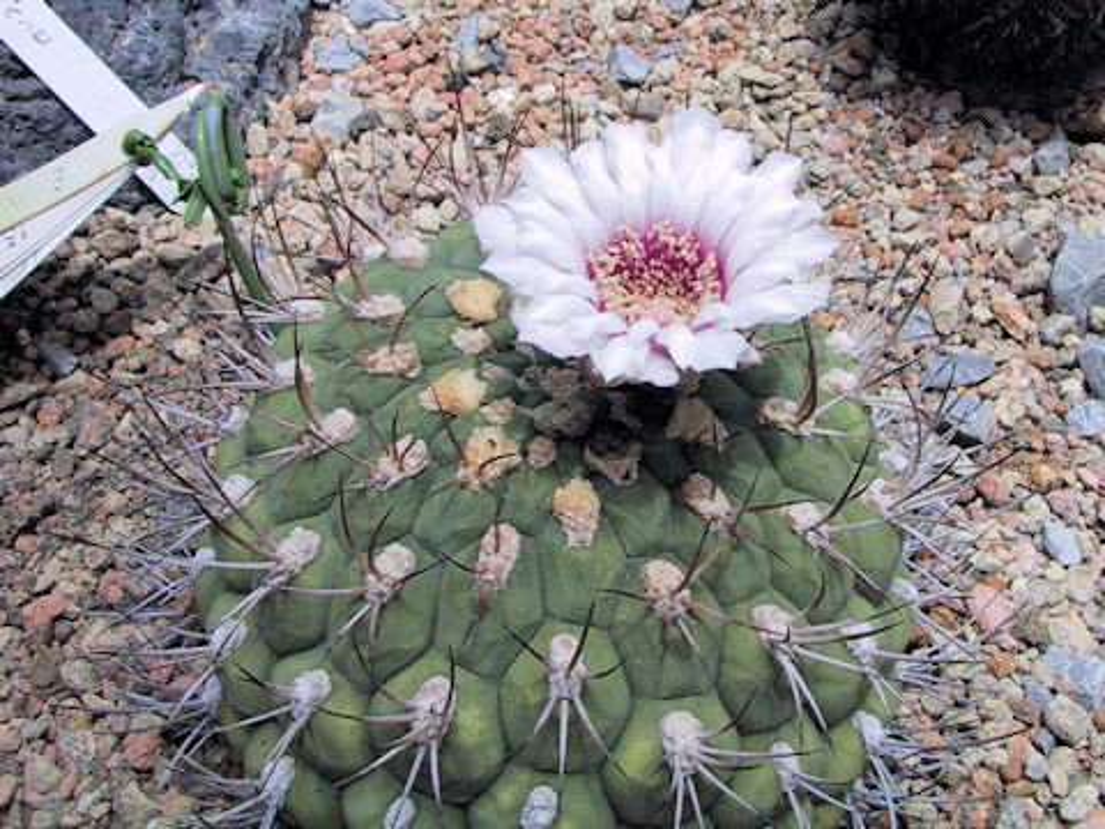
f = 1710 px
In reality, the white flower is 0.05 m wide.
In real life, the pink flower center is about 0.02 m long.
The scene depth at the pink flower center is 0.25 m.
